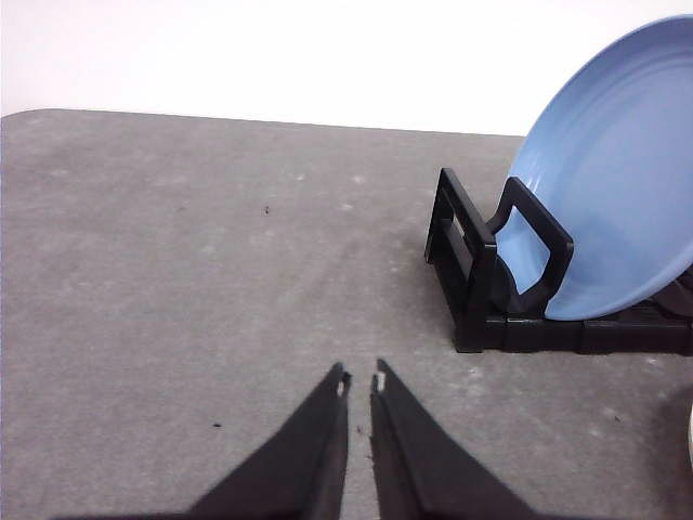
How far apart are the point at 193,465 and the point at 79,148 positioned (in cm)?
46.5

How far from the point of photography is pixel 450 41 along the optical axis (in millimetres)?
669

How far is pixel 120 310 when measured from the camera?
0.326 meters

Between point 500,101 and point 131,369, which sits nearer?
point 131,369

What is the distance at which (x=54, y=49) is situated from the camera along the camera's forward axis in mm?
652

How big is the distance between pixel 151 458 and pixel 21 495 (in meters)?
0.054

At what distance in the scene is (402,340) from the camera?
323mm

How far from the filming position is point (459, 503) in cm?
7.0

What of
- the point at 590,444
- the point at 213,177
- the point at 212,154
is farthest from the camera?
the point at 212,154

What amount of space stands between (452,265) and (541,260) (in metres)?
0.062

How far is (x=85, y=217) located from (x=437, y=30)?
0.494 meters

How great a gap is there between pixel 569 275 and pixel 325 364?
17.8cm

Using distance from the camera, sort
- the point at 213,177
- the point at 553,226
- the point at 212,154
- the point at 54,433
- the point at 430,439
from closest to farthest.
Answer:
the point at 430,439, the point at 54,433, the point at 553,226, the point at 213,177, the point at 212,154

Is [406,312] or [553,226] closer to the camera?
[553,226]

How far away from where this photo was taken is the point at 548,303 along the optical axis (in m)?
0.311

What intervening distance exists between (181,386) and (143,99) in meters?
0.551

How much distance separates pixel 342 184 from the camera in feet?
1.764

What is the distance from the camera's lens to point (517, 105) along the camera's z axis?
0.722m

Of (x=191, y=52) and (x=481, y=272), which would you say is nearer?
(x=481, y=272)

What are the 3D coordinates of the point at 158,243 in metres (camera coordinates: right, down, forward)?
(-0.164, -0.013, 0.401)

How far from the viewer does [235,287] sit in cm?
35.7

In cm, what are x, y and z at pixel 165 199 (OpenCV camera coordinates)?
(-18.6, -5.7, 47.0)

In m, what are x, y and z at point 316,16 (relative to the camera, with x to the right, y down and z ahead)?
(-0.057, -0.317, 0.645)
